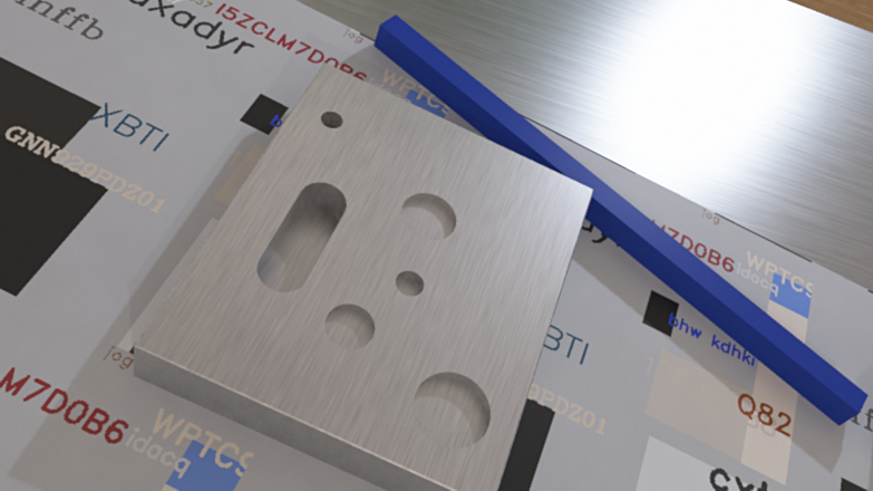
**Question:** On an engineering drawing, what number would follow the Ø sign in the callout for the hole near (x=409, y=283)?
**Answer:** roughly 1 centimetre

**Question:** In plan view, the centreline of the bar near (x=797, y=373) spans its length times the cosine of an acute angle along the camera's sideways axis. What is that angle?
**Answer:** roughly 39°

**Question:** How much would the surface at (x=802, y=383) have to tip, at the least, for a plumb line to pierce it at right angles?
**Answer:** roughly 90°

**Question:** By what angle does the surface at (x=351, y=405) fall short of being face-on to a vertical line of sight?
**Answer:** roughly 0°

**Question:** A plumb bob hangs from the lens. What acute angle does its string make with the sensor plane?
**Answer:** roughly 54°

